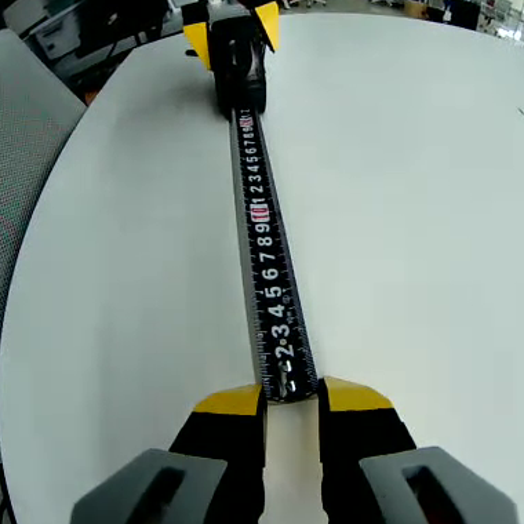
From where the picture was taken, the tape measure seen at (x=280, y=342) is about 12.1 centimeters away.
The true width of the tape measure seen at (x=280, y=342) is 2.3 centimeters.
